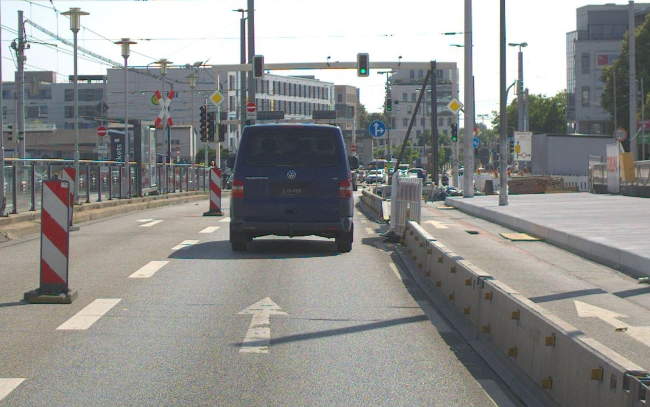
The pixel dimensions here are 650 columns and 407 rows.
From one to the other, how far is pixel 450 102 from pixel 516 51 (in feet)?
97.9

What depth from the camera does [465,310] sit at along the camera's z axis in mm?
15919

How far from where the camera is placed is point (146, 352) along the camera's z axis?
1288cm

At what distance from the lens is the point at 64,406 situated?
1010 cm

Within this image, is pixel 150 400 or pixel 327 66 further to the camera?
pixel 327 66

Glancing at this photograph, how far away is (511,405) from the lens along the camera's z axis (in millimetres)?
10335

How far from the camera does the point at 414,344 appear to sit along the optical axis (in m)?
13.6

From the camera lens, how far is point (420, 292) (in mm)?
18561

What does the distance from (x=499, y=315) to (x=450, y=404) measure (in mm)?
2602

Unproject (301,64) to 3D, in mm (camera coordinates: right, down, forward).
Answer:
(-1038, -6186, 76168)

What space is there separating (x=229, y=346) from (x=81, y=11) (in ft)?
88.6

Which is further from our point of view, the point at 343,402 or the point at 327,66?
the point at 327,66

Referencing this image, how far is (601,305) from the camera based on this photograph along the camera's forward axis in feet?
56.1

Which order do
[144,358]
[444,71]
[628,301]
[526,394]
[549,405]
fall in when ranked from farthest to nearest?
[444,71], [628,301], [144,358], [526,394], [549,405]

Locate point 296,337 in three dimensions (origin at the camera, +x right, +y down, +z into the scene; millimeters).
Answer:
(-231, 1086, 13876)

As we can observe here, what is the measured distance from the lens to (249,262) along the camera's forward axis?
22981 millimetres

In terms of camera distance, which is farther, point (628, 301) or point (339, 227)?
point (339, 227)

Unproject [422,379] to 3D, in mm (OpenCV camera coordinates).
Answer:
(651, 1175, 11439)

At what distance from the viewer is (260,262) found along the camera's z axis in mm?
22945

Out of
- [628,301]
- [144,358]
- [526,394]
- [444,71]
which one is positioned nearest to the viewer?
[526,394]

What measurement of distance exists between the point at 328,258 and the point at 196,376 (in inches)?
502

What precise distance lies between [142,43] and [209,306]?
32.4m

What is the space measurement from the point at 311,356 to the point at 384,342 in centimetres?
97
